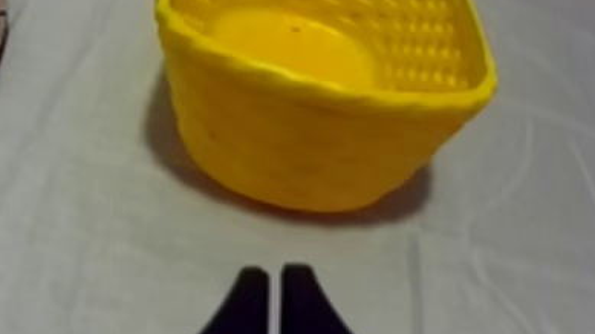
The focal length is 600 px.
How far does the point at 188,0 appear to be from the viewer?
342 millimetres

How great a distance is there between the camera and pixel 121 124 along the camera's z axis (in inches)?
13.40

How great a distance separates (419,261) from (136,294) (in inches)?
6.32

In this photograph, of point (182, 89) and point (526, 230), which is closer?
point (182, 89)

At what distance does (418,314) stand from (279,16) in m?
0.252

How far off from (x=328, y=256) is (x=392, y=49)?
182 mm

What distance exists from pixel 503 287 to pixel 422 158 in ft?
0.338

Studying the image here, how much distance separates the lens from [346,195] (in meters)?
0.316

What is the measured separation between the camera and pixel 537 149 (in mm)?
442

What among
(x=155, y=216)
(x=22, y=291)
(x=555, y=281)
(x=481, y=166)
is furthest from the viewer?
(x=481, y=166)

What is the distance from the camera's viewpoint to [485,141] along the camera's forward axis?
42.9 centimetres

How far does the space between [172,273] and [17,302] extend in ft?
0.257

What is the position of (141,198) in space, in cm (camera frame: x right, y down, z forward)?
(-8.3, 1.7, 31.1)

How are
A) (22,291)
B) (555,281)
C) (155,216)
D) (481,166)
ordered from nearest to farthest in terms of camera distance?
(22,291) → (155,216) → (555,281) → (481,166)

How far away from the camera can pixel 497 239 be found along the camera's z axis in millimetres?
366

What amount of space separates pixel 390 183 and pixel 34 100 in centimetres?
21.5

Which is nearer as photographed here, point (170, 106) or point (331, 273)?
point (331, 273)

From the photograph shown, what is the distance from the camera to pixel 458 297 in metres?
0.326

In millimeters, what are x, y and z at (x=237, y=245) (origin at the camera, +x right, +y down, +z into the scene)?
(-31, 41, 310)

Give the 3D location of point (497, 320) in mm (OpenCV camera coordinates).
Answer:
(116, 89, 323)

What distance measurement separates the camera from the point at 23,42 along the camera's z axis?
0.363 meters

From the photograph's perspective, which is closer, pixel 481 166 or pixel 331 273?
pixel 331 273

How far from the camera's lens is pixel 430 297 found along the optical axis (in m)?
0.322
